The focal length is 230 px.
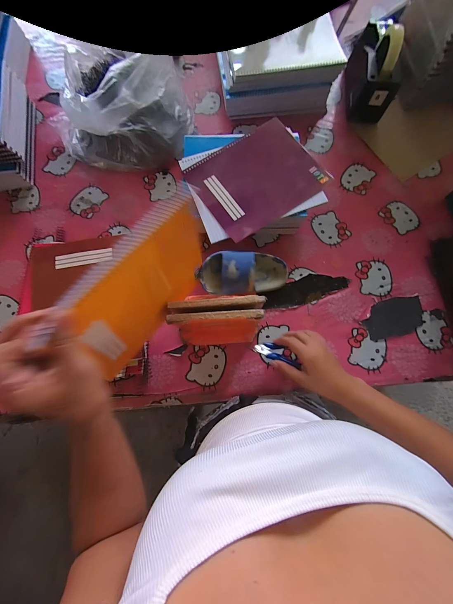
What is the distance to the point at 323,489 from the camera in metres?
0.17

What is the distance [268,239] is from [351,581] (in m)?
0.49

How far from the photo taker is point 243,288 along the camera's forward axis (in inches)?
16.84

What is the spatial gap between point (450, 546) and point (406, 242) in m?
0.53

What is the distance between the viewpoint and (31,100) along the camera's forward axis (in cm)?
59.7

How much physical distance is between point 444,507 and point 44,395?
0.30m

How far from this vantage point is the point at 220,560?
146mm

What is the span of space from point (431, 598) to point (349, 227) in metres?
0.55

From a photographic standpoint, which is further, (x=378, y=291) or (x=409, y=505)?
(x=378, y=291)

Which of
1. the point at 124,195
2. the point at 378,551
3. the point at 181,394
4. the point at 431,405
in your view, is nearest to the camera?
the point at 378,551

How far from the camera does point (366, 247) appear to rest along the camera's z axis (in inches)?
20.08

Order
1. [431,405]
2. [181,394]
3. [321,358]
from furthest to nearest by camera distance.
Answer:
[431,405], [181,394], [321,358]

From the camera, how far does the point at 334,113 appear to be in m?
0.59

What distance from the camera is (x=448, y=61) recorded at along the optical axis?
1.590 ft

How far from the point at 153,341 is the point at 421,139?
851mm

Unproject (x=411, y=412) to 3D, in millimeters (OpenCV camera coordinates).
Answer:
(252, 151, 313)

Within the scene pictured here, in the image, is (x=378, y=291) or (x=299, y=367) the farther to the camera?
(x=378, y=291)

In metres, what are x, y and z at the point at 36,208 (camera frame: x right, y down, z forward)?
(-0.442, -0.217, 0.535)

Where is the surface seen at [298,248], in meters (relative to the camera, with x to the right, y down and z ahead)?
(0.160, -0.119, 0.510)

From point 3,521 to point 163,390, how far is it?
69.14 inches

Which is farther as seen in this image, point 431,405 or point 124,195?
point 431,405

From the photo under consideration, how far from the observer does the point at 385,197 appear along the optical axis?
1.753ft

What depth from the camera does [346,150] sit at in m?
0.57
